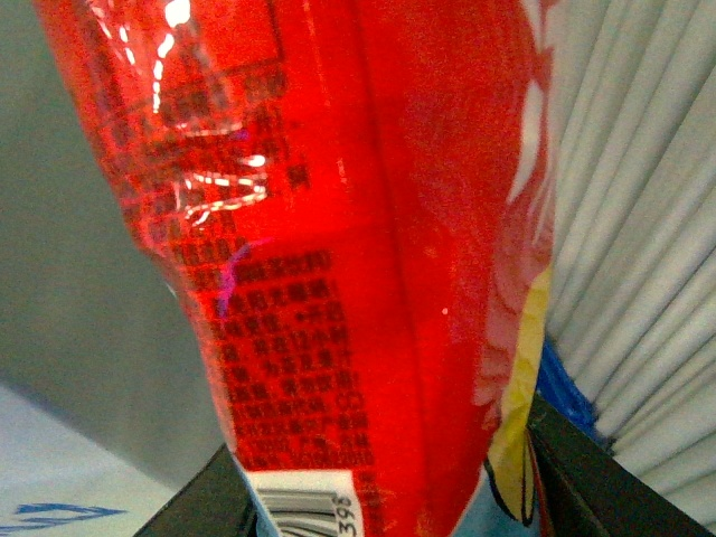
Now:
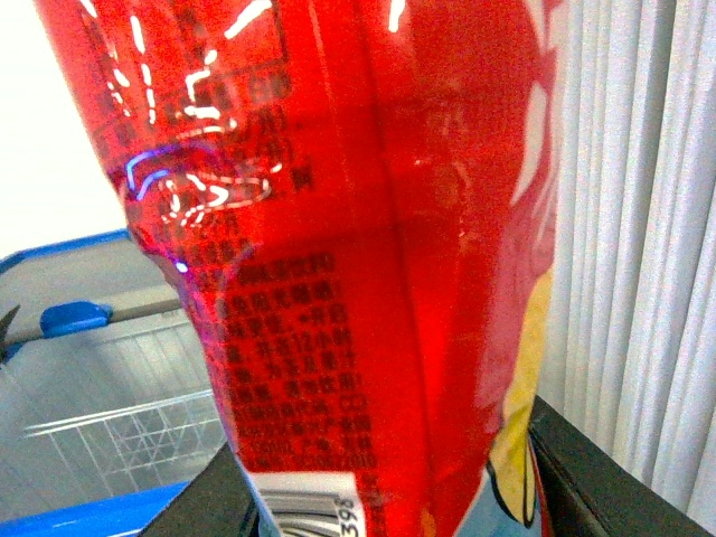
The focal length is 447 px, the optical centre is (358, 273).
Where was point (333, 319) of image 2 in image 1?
moved
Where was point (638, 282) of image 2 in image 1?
[671, 140]
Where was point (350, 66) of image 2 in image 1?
moved
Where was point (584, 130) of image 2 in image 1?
out of view
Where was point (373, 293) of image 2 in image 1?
moved
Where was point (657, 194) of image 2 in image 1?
out of view
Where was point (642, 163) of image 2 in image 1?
out of view
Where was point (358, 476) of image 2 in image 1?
moved
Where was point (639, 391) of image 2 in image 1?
[623, 283]
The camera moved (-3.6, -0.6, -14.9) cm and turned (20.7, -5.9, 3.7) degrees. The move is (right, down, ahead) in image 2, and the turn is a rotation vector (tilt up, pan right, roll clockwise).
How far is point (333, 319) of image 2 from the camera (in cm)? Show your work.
Match in image 1: it moved, so can't triangulate
Depth by eye ≈ 5.7 cm
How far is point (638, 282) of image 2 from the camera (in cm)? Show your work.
Match in image 1: (671, 140)
Lens distortion: small
Corrected for the turn = (671, 140) rotated by (-20.7, 5.9, -3.7) degrees = (722, 280)
Disparity in x = 722 - 638 = 84 px
Pixels from centre = 722 - 358 = 364 px
Depth = (focal length * move right - pixels from centre * move ahead) / disparity = (447 * (-3.6) - 364 * (-14.9)) / 84 = (-1609.2 - (-5423.6)) / 84 = 3814.4 / 84 = 45.4 cm
